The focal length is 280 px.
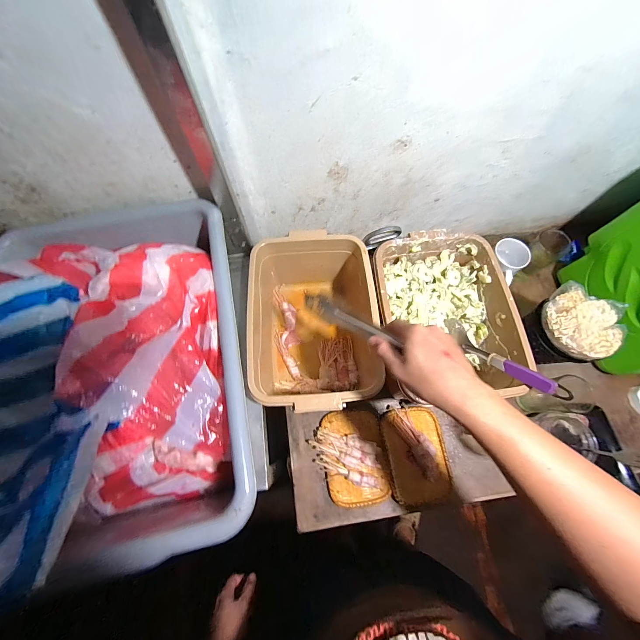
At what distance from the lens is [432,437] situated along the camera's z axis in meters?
0.613

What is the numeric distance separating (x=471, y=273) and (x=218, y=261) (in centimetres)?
51.5

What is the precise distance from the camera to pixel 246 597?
0.506 m

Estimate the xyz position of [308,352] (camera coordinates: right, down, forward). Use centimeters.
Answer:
(-2.8, 7.8, 67.9)

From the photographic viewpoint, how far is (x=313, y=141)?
1.495 ft

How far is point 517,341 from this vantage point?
0.514 m

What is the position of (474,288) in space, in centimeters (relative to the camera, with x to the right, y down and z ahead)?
(33.8, -6.9, 61.0)

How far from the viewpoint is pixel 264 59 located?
1.120 ft

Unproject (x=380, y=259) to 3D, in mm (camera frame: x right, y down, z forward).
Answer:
(119, -121, 552)

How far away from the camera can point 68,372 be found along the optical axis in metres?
0.300

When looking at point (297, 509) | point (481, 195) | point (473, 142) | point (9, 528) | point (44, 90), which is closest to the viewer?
point (9, 528)

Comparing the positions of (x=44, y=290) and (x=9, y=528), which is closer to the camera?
(x=9, y=528)

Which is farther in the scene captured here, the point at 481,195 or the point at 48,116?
the point at 481,195

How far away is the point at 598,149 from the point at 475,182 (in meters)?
0.229

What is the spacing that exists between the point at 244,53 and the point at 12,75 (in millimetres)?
271

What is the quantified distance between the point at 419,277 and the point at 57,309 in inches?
24.08

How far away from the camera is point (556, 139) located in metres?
0.523

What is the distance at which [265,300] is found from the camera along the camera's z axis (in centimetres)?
70.4

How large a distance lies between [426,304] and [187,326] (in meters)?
0.479

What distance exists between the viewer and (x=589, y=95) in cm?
44.6

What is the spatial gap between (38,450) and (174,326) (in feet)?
0.636

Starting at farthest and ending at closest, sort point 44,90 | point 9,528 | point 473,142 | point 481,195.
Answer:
point 481,195 > point 473,142 > point 44,90 > point 9,528

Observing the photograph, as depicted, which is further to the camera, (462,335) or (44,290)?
(462,335)
